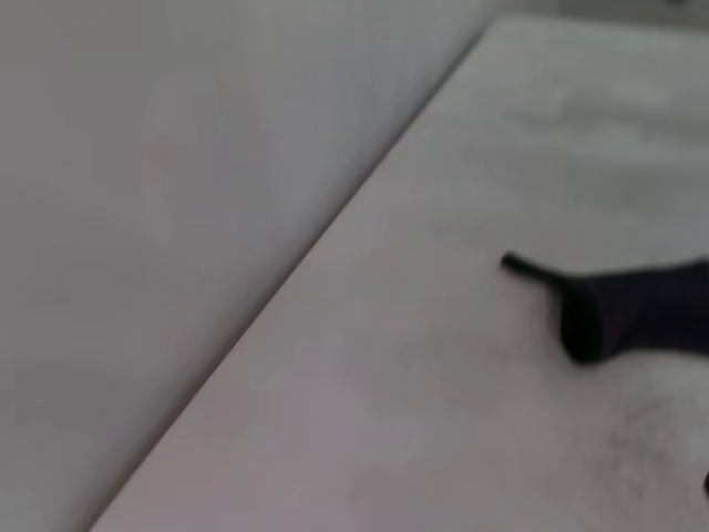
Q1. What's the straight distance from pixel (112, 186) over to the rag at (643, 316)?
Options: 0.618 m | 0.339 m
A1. 0.339 m

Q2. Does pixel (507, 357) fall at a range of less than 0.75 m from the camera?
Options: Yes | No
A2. Yes

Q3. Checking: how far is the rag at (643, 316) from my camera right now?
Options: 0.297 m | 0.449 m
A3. 0.449 m

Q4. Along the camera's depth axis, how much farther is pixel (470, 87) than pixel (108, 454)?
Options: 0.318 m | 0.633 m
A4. 0.318 m

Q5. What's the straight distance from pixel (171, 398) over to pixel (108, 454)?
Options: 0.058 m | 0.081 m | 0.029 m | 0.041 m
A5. 0.058 m

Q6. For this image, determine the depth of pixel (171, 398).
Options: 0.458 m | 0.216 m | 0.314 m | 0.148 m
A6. 0.458 m

